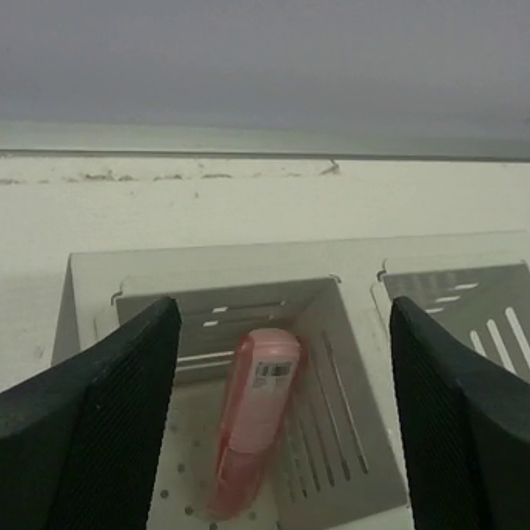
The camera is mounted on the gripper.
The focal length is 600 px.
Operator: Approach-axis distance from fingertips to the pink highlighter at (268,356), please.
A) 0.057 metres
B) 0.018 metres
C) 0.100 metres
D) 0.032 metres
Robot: D
